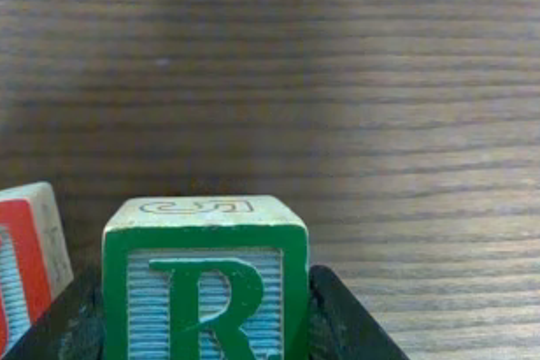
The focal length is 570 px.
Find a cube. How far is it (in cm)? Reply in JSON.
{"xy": [204, 255], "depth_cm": 7.9}
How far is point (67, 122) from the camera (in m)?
0.119
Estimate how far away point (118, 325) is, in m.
0.078
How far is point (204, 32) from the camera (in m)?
0.124
